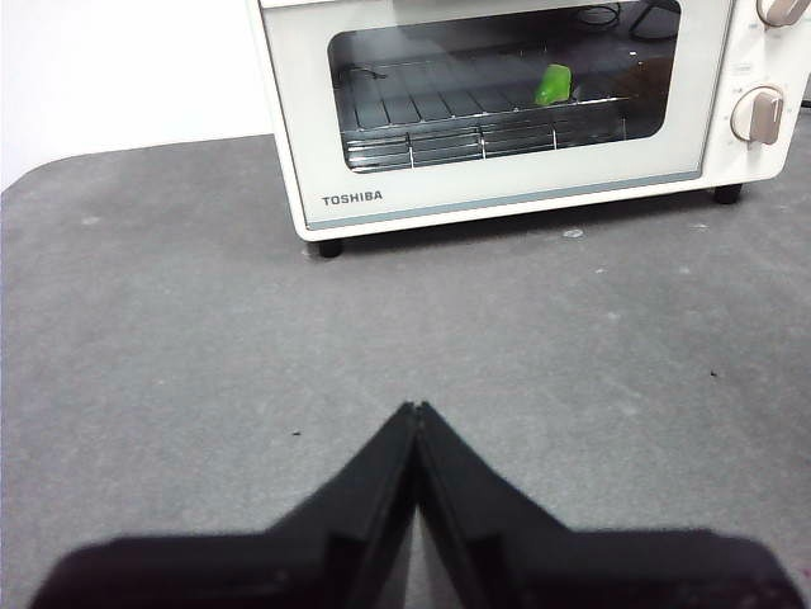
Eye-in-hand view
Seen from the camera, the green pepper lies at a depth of 0.381 m.
